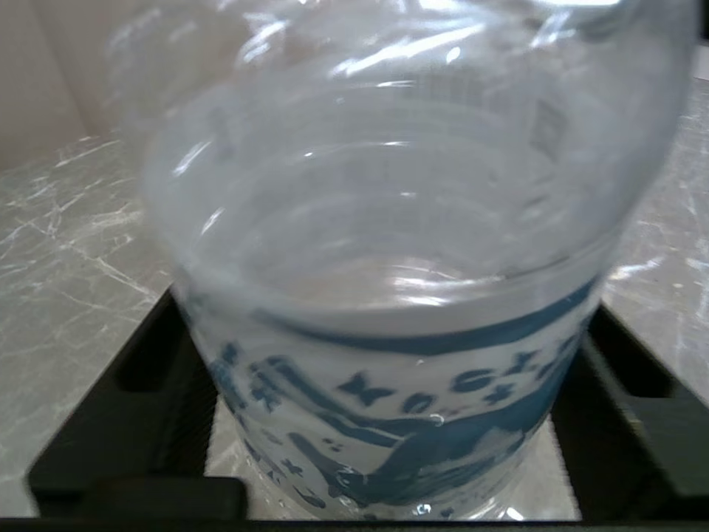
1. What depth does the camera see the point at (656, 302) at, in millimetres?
277 millimetres
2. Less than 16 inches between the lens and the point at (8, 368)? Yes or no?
yes
